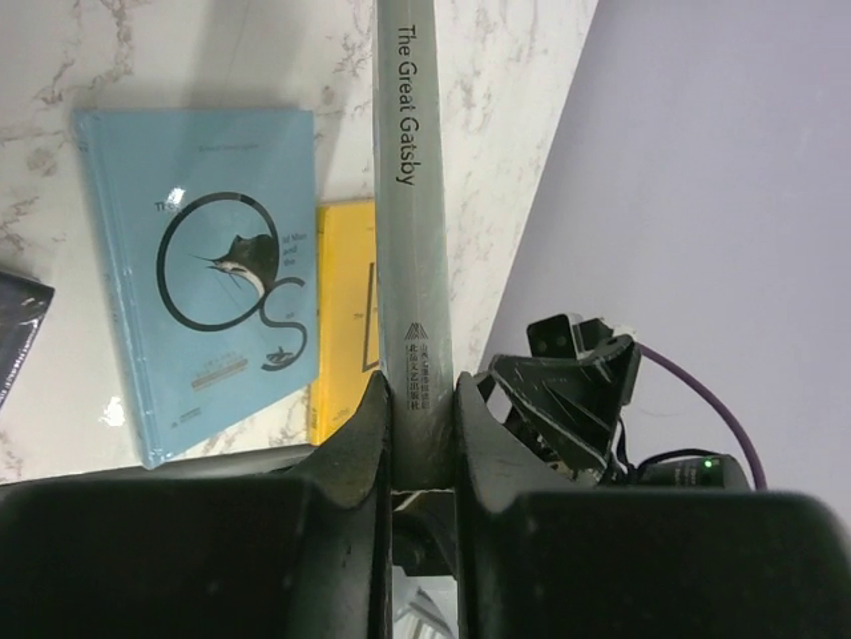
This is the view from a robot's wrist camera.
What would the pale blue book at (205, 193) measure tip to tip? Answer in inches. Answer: 8.4 inches end to end.
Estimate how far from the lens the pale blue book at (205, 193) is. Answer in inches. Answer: 12.1 inches from the camera.
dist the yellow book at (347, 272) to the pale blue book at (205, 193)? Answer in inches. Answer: roughly 5.8 inches
